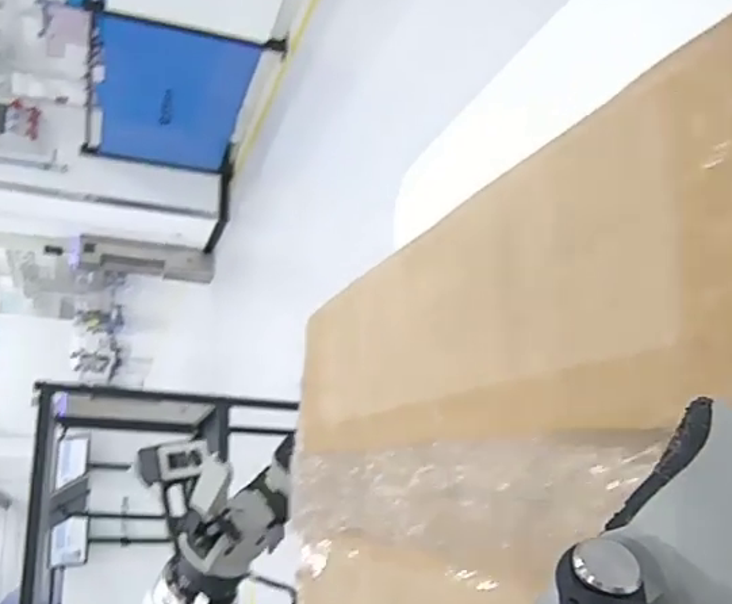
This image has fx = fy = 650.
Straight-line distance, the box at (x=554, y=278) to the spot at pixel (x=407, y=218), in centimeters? 48.8
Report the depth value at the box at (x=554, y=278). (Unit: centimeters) 22.2
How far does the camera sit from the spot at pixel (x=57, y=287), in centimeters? 527.2
